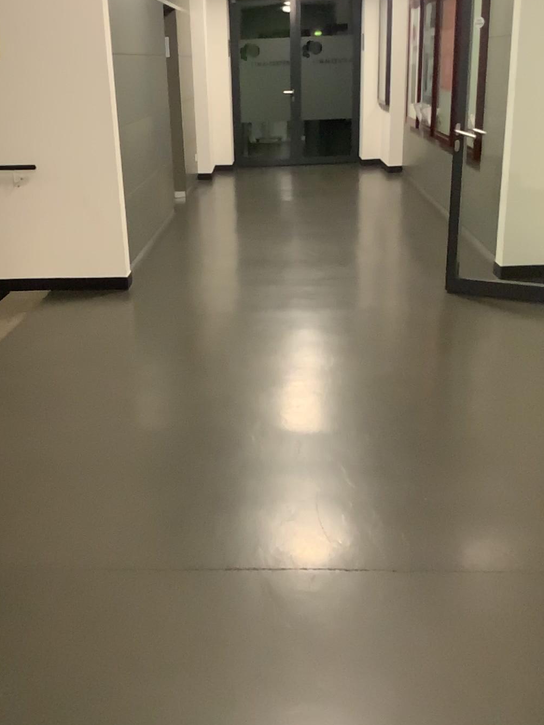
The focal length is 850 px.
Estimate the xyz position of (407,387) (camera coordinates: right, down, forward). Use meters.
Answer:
(0.65, 0.12, 4.13)

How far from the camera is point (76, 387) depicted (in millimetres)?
4202

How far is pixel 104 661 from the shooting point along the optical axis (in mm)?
2273

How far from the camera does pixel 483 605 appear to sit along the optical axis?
248 cm

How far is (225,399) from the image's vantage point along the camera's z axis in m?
4.03

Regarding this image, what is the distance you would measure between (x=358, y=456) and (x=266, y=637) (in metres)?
1.20

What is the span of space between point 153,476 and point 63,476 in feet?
1.14

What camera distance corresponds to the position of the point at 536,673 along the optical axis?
2210 millimetres

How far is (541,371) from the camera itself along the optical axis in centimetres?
424

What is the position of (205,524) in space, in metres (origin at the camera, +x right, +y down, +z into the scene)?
(-0.23, 0.56, 2.94)

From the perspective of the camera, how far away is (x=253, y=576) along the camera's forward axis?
8.65 feet

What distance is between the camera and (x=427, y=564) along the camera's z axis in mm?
2680

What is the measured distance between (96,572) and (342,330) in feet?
8.69

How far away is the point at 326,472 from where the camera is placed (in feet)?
10.9

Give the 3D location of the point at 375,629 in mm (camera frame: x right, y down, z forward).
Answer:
(285, 740, 2383)
